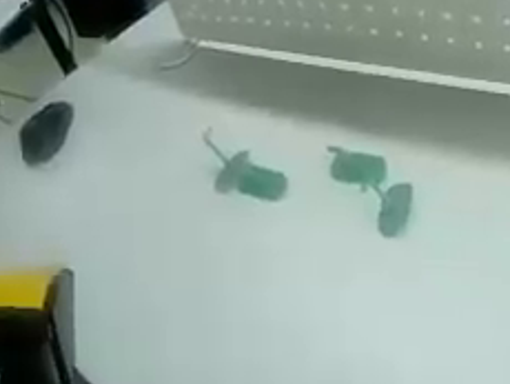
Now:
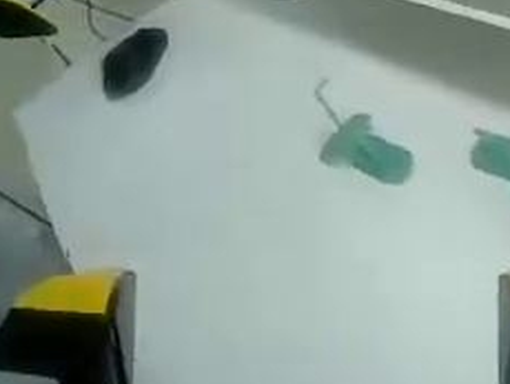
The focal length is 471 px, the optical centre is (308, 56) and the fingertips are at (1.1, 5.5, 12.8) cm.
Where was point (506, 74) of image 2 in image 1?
[360, 106]
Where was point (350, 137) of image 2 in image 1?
[235, 170]
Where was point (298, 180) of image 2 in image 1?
[194, 210]
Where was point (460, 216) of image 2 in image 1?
[325, 219]
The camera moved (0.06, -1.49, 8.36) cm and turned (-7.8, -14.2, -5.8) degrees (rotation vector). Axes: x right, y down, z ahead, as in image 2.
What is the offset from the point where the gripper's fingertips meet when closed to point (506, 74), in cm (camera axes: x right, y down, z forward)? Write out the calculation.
In image 1: (360, 106)
Lens distortion: too large to triangulate
Depth by eye ≈ 33.1 cm
Right of the camera ≈ 14.8 cm
Down from the camera ≈ 1.3 cm
From the fingertips = (right, down, depth) - fingertips = (14.8, 1.3, 33.1) - (1.1, 5.5, 12.8) = (13.7, -4.2, 20.3) cm
Between the fingers? no
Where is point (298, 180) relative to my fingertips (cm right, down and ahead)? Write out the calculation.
In image 1: (194, 210)
Lens distortion: too large to triangulate
Depth by eye ≈ 31.3 cm
Right of the camera ≈ -0.7 cm
Down from the camera ≈ 8.4 cm
From the fingertips = (right, down, depth) - fingertips = (-0.7, 8.4, 31.3) - (1.1, 5.5, 12.8) = (-1.8, 2.9, 18.5) cm
Between the fingers? no
